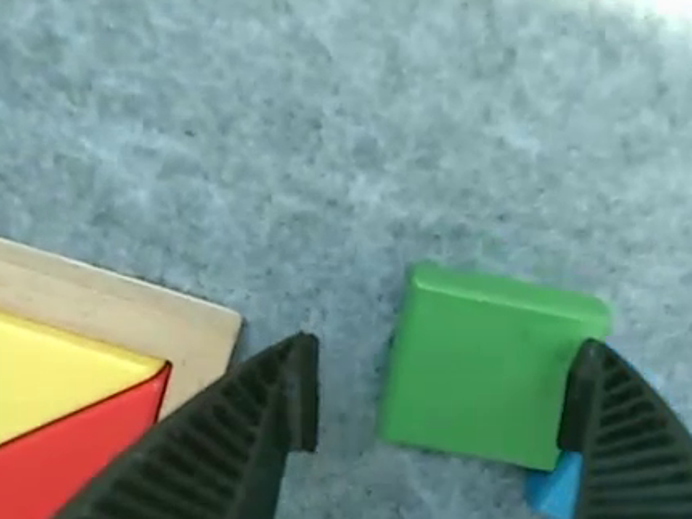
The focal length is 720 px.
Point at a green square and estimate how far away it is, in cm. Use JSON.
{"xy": [485, 344], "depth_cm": 12.7}
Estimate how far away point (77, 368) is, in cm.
13.2
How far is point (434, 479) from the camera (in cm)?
15.0
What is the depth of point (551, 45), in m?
0.120
